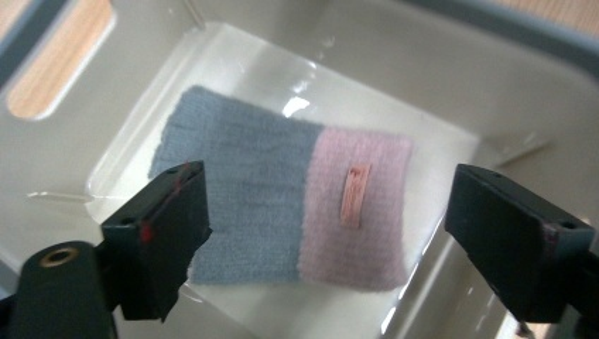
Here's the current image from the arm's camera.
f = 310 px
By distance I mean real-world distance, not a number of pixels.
Work out how far the spot at x=392, y=302 is from the spot at x=81, y=79. around 22.9 centimeters
Please report the distance between the lens and the spot at x=392, y=302. around 17.7 centimeters
Less than 10 centimeters between the lens and the spot at x=270, y=174? Write 1 for yes and 0 for no. 0
